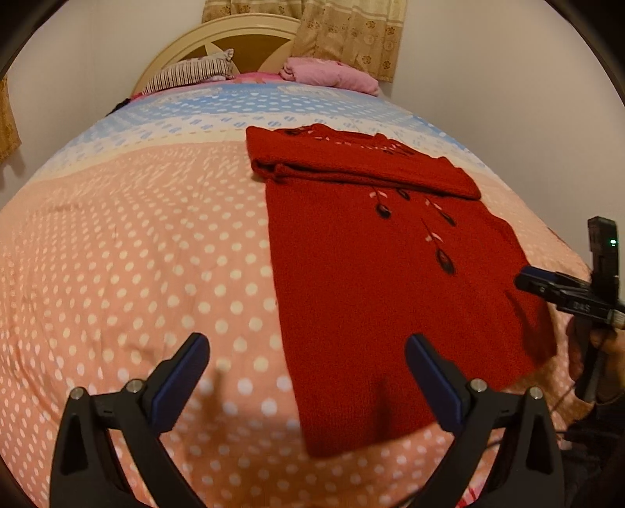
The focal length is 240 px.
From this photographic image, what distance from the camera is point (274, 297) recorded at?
0.594 ft

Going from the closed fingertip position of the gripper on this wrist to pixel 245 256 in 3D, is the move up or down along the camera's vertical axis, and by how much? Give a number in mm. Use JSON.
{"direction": "up", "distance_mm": 44}

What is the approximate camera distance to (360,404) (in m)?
0.137

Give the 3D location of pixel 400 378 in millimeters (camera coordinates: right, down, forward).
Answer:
(67, 79, 148)

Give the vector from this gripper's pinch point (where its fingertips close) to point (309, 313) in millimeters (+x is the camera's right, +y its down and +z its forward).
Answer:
(3, -1, 42)

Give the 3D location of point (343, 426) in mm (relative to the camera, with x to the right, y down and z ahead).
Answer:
(24, 101, 127)

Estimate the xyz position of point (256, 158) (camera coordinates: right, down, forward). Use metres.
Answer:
(-0.061, -0.135, 0.270)

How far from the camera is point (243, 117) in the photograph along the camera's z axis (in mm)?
477

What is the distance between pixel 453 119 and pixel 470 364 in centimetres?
206.4

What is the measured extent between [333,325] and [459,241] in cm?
19.6

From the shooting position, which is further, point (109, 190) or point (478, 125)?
point (478, 125)

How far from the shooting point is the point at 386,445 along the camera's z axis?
0.118 metres

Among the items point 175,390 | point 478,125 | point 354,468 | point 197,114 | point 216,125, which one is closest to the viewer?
point 175,390

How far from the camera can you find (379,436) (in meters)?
0.122

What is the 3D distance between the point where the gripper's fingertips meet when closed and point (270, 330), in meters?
0.044

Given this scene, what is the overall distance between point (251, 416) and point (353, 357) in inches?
3.14

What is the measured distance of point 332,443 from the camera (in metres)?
0.119

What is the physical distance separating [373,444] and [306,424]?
4.7 centimetres

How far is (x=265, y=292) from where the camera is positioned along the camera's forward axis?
0.601 feet

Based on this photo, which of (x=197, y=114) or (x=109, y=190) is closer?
(x=109, y=190)

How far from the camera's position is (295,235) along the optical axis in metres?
0.218

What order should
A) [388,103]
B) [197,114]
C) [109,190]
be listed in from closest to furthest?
[109,190] < [197,114] < [388,103]

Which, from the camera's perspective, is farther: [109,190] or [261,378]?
[109,190]

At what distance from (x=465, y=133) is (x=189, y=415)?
2.094 m

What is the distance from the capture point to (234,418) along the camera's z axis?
0.408 feet

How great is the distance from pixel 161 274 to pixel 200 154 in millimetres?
253

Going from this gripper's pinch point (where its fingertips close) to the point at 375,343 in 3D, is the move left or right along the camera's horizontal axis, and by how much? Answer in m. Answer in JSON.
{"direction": "right", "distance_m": 0.051}
